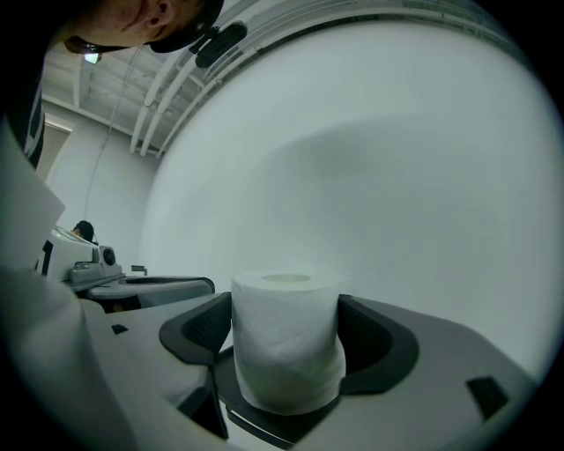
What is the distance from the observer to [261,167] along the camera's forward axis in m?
0.243

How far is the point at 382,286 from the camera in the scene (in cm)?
11.8

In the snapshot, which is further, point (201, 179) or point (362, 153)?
point (201, 179)

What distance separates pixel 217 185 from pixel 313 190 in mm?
254

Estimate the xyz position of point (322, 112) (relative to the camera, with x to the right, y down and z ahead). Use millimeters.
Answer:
(76, -214, 203)

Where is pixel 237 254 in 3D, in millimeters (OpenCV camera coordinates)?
(-81, 52, 228)

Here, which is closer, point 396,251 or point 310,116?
point 396,251

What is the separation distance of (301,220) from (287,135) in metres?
0.177

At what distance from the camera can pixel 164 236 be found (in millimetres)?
487

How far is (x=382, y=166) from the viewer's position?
0.461ft

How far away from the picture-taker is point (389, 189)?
0.133 metres

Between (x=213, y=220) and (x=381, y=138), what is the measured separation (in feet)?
1.154

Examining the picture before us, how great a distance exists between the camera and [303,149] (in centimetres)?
20.4

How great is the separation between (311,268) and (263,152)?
23.2 centimetres

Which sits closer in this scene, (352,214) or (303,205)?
(352,214)

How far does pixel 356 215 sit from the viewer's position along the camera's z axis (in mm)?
148

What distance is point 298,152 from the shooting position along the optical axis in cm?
20.8
